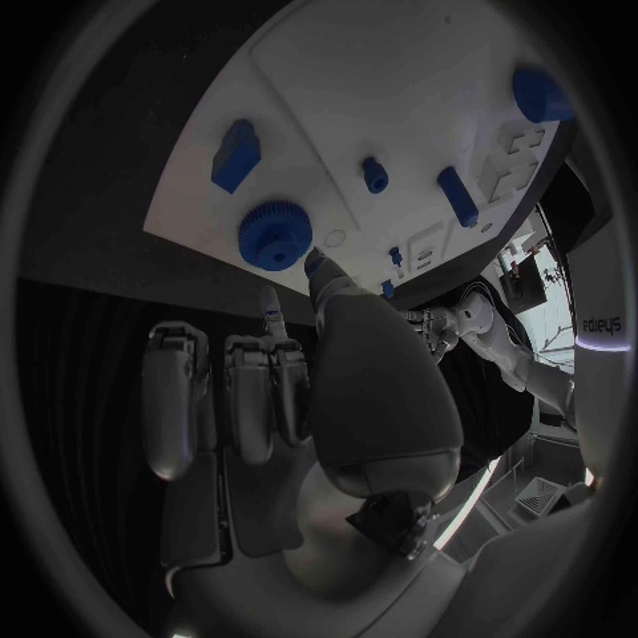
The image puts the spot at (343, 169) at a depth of ninety millimetres.
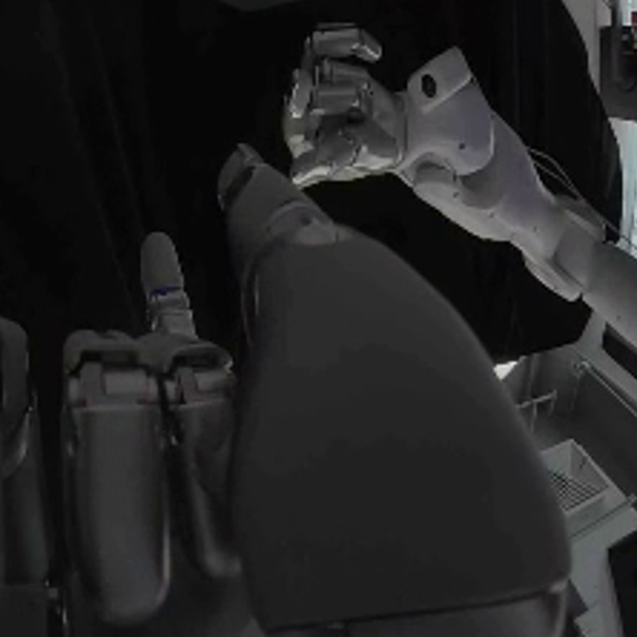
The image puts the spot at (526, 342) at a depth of one thousand five hundred ten millimetres.
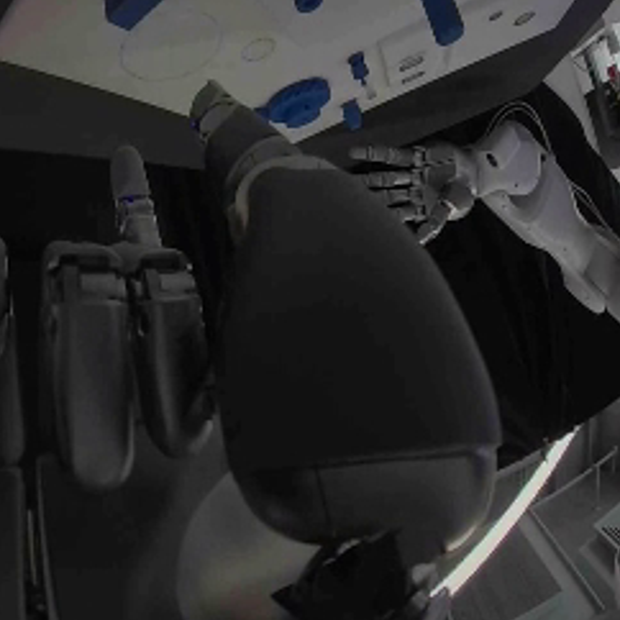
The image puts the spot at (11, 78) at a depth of one hundred twenty millimetres.
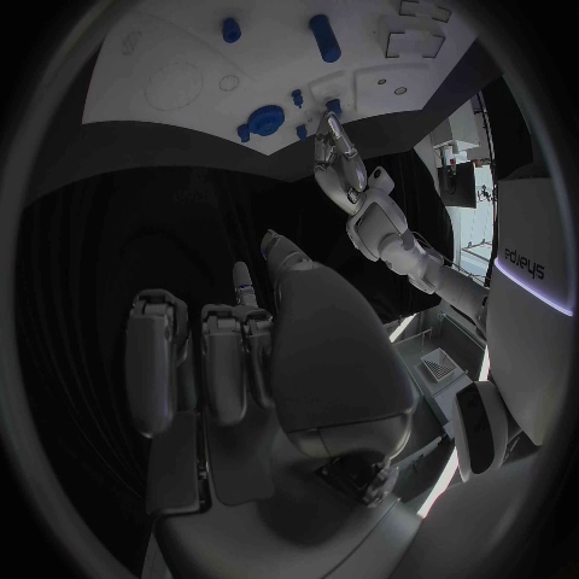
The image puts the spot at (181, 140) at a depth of one hundred eighty-two millimetres.
